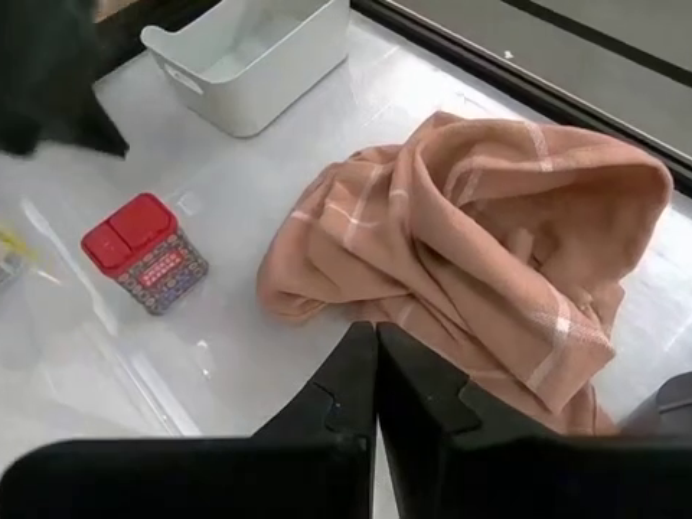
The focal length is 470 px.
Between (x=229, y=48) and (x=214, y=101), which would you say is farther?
(x=229, y=48)

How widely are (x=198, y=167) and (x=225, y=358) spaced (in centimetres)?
21.0

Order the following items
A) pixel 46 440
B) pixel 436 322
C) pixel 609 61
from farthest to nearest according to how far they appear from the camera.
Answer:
pixel 609 61 → pixel 46 440 → pixel 436 322

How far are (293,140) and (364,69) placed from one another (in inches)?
4.93

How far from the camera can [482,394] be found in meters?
0.07

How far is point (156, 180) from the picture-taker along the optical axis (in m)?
0.48

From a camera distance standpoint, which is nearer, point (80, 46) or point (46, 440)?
point (80, 46)

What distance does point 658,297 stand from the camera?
0.37 m

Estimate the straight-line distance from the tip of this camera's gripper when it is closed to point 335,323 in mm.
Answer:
275

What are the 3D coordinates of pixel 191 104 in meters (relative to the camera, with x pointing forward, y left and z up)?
(0.505, 0.169, 0.169)

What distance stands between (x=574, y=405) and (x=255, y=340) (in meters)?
0.24

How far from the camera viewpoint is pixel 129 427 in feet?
1.16

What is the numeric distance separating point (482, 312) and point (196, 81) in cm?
33.2

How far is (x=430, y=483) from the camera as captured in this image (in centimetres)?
6.6

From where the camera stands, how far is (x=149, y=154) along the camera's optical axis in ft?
1.62

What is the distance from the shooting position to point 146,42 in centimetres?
47.0

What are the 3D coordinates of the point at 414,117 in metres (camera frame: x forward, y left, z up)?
(0.487, -0.071, 0.147)

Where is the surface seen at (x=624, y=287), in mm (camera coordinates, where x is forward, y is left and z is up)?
(376, -222, -22)

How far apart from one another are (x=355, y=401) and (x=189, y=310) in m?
0.36

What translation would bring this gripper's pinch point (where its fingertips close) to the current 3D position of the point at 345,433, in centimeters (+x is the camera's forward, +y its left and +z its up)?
(-5.1, 0.8, -0.3)

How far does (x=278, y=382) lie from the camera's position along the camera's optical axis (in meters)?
0.36

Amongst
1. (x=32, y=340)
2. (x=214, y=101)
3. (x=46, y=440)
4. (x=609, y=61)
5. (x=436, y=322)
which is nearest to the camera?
(x=436, y=322)

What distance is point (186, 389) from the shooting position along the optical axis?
365mm

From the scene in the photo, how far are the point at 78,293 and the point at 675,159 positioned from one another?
54.7cm

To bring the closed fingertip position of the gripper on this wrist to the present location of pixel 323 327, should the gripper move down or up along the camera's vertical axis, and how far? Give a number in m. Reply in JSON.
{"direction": "down", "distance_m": 0.037}

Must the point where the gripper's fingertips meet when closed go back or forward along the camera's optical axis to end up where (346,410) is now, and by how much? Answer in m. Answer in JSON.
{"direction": "back", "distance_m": 0.045}

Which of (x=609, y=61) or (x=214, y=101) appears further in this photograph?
(x=609, y=61)
